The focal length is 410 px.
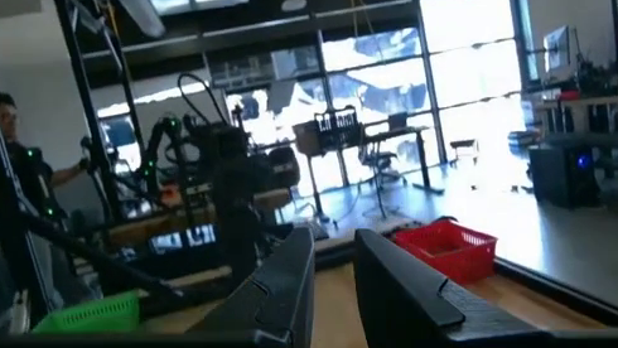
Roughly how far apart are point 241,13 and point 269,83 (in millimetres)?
806

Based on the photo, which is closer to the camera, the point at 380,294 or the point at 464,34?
the point at 380,294

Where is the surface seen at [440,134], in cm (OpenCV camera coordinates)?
(147.9, -44.6, 466.3)

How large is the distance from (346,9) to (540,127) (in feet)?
7.67

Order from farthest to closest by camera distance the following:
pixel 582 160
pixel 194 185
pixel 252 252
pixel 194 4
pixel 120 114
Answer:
pixel 194 4, pixel 120 114, pixel 582 160, pixel 252 252, pixel 194 185

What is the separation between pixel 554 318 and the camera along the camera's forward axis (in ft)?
1.58

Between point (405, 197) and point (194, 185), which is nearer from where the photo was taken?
point (194, 185)

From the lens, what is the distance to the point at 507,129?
4.58 meters

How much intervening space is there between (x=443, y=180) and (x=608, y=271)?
2.38 meters

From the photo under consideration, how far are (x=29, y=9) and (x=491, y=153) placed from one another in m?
4.75

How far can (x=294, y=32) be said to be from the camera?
4524 millimetres

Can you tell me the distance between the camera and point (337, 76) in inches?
180.38

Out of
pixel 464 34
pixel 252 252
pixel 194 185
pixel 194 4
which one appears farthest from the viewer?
pixel 464 34

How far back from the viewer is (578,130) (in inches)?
137.48

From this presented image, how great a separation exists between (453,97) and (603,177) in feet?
5.58

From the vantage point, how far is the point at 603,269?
223.2 centimetres

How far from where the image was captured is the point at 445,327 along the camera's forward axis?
60 millimetres

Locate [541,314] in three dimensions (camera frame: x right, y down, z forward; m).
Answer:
(0.279, 0.169, 0.492)

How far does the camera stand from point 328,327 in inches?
22.19

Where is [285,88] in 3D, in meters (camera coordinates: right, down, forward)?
(-0.257, -0.928, 4.530)

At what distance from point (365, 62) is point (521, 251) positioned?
2702 millimetres

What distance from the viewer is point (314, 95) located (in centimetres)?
456.0

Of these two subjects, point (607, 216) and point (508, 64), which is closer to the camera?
point (607, 216)
